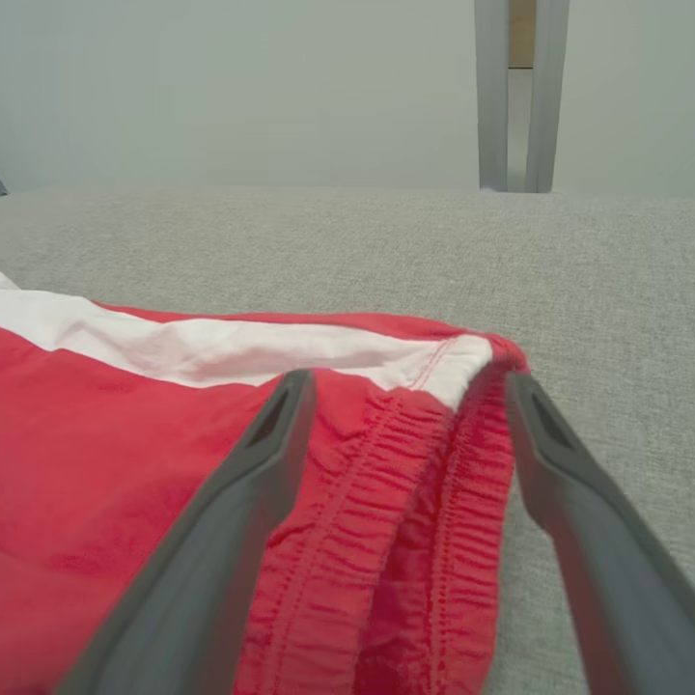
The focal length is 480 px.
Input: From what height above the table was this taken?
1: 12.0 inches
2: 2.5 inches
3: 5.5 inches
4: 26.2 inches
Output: 3
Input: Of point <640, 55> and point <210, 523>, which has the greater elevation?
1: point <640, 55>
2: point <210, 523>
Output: 2
